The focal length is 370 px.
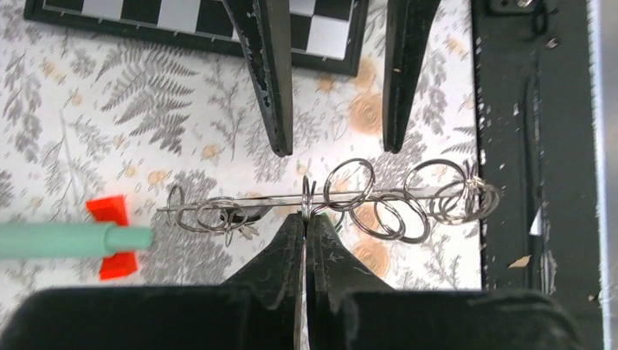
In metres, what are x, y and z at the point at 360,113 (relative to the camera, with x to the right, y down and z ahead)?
(0.052, -0.062, 0.374)

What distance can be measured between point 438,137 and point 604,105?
178mm

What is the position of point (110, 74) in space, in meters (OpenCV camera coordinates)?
(-0.197, -0.099, 0.370)

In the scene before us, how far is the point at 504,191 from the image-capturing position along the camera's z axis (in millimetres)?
374

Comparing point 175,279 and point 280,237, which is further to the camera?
point 175,279

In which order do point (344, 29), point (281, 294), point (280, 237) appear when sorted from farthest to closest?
1. point (344, 29)
2. point (280, 237)
3. point (281, 294)

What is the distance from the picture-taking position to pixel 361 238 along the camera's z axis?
37.2 centimetres

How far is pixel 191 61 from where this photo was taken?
37.2 centimetres

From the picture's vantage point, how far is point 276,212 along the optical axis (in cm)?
37.1

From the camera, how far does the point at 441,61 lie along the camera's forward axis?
0.377 m

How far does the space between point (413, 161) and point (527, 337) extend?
35.6cm

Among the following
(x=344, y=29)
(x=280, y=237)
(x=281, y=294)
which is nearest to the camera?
(x=281, y=294)

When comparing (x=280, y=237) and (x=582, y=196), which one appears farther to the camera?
(x=582, y=196)

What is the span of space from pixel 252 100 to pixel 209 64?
55 millimetres

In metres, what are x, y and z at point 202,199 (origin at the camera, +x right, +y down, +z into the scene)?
(-0.105, 0.024, 0.370)

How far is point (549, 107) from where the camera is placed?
1.228ft

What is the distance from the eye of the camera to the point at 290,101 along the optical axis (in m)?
0.130

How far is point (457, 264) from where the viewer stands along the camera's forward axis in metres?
0.373

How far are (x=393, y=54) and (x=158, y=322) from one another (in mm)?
92

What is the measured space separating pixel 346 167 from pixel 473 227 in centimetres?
14.3

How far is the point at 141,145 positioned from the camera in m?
0.370

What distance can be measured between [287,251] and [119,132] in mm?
331

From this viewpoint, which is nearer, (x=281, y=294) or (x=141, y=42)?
(x=281, y=294)
